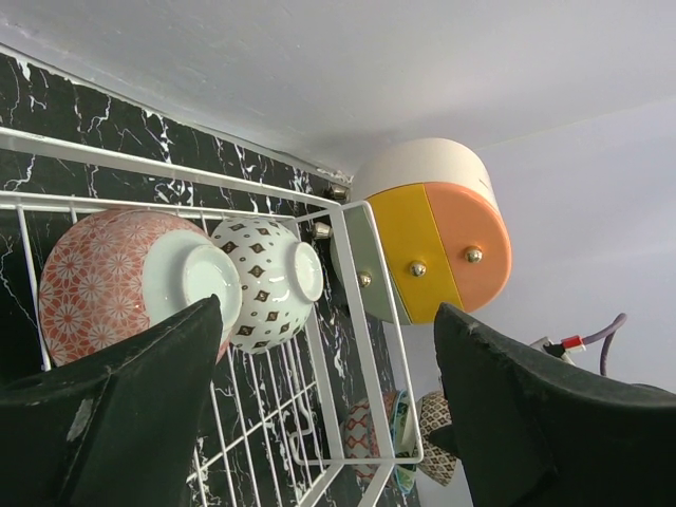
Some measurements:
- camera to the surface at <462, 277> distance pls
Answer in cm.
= 56.2
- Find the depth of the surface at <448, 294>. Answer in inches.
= 22.9
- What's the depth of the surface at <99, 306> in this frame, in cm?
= 19.0
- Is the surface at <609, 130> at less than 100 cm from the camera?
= Yes.
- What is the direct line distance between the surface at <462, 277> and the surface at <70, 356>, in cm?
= 47.7
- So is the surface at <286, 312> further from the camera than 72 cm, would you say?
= No.
